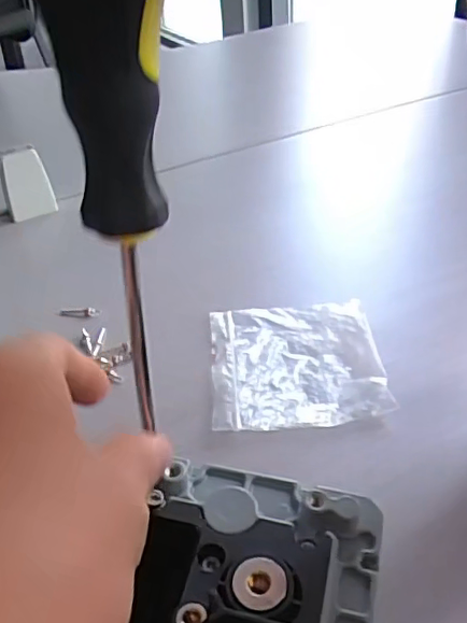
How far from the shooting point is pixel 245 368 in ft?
1.238

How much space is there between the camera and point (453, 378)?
36.6 cm

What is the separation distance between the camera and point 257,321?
415 mm

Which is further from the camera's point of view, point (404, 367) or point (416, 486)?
point (404, 367)

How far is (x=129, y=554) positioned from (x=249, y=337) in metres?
0.273

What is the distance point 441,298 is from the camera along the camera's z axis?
43.0cm

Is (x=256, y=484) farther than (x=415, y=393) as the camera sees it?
No

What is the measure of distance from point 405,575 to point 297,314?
0.615 feet

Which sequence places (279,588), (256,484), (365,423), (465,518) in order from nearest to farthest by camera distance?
(279,588)
(256,484)
(465,518)
(365,423)

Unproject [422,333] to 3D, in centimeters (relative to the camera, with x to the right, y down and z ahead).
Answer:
(12.3, 1.4, 40.0)

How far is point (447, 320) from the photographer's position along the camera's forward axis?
411 mm

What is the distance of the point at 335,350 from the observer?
0.390 meters

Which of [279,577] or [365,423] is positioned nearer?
[279,577]

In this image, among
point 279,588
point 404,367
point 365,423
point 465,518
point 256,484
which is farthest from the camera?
point 404,367

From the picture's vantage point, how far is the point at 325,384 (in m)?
0.368

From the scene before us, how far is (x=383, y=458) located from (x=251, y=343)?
0.368 ft

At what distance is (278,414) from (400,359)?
0.090m

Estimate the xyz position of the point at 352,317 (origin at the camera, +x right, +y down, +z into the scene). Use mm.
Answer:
(80, 4, 408)

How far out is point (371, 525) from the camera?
0.798ft

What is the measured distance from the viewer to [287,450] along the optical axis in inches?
13.06

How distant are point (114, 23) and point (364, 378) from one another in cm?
27.4

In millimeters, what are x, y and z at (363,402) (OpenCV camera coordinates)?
(74, 52, 347)

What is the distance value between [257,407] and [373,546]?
123mm
